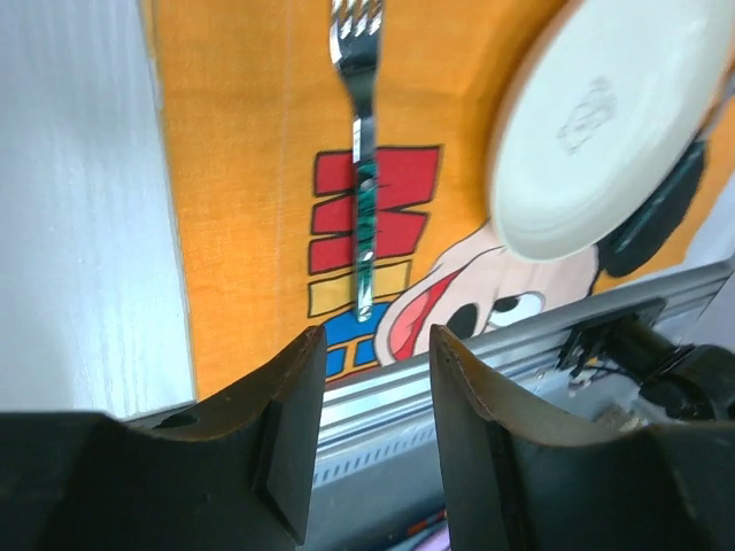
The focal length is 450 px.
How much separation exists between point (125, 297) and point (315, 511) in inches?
12.39

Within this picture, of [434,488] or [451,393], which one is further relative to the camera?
[434,488]

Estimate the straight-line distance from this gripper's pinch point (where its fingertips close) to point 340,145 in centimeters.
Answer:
10.5

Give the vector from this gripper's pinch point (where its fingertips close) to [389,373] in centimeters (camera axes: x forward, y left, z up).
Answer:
(21.5, -1.2, -6.0)

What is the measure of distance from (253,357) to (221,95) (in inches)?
6.03

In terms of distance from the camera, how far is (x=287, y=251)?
0.775 ft

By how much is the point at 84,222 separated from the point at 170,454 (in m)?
0.170

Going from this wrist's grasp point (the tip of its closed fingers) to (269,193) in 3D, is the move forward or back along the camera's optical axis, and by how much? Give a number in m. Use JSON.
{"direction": "forward", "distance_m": 0.061}

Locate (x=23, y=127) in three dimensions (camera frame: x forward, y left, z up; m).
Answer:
(0.152, 0.120, 0.051)

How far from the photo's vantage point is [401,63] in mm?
207

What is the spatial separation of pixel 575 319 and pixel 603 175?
204 millimetres

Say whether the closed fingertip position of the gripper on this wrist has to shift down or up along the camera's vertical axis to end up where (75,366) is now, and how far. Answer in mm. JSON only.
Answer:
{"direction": "down", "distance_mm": 25}

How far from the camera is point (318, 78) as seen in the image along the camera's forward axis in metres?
0.191

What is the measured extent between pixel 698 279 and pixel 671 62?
466 millimetres

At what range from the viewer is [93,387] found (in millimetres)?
228

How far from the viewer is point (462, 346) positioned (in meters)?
0.119

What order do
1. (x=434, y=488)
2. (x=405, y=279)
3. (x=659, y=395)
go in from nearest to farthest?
(x=405, y=279) → (x=659, y=395) → (x=434, y=488)

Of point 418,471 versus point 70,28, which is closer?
point 70,28

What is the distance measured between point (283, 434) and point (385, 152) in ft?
0.569

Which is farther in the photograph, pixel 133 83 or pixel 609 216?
pixel 609 216

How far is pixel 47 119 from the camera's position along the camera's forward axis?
154 mm

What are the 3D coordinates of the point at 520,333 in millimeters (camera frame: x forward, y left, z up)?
(446, -147, -57)

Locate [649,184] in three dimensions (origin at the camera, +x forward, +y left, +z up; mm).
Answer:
(347, -216, 72)

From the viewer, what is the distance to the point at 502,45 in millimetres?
230

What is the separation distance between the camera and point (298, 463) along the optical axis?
0.098m

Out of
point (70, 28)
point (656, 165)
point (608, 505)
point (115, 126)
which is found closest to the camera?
point (608, 505)

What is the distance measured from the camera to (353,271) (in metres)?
0.271
